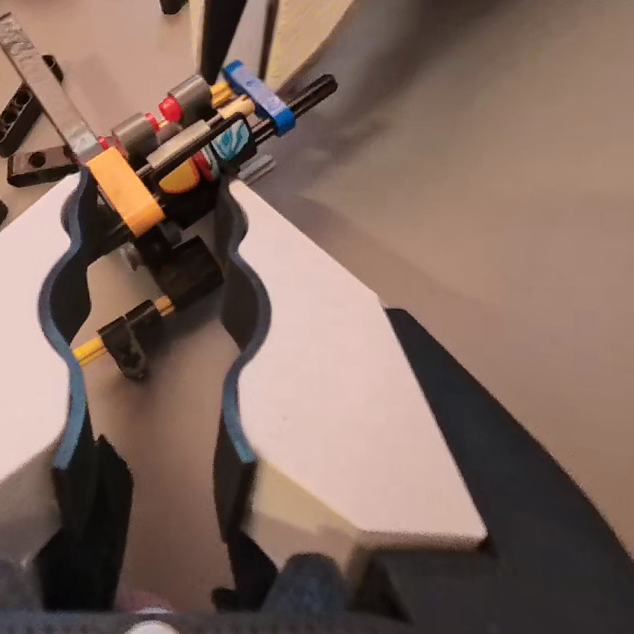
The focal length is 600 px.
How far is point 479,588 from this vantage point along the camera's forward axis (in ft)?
0.222

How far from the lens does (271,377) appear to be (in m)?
0.083

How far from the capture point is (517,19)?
0.202 meters

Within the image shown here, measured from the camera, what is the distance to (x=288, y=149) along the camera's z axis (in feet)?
0.606

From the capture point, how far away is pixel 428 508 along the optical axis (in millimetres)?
73

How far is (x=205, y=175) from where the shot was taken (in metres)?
0.136
